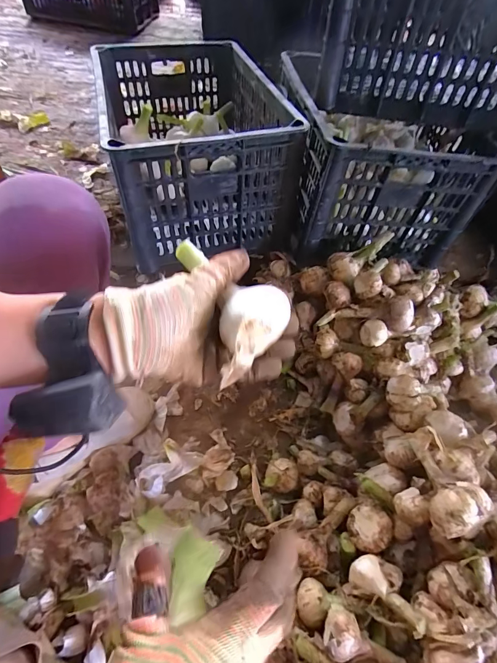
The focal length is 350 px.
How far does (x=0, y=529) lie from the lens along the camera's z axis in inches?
13.05

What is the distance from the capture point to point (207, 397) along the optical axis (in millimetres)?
638

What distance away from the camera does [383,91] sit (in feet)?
1.89

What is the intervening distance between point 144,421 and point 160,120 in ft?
2.04

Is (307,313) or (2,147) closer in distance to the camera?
(307,313)

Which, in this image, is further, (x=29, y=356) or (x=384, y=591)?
(x=384, y=591)

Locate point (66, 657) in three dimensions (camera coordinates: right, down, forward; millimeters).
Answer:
(-220, 393, 425)

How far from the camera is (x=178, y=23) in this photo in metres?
1.26

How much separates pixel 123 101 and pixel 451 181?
2.140ft

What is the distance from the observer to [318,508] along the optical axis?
52.0 centimetres

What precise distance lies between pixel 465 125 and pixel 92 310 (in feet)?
2.16

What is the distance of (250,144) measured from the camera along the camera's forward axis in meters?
0.50

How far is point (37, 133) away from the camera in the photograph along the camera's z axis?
83.7cm

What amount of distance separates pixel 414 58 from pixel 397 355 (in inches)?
17.78

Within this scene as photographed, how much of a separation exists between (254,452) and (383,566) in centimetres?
24.7

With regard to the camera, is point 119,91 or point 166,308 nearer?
point 166,308

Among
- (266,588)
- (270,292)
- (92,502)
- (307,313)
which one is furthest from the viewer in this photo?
(307,313)

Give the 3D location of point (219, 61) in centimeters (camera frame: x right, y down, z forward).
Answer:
(-6.1, -56.5, 74.0)

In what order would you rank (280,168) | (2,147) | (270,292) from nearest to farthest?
1. (270,292)
2. (280,168)
3. (2,147)

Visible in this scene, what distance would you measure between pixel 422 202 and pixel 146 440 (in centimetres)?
60.1

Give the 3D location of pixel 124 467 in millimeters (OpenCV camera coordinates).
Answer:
(-196, 214, 558)

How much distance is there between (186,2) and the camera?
1416 millimetres

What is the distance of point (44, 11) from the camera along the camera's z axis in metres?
1.14
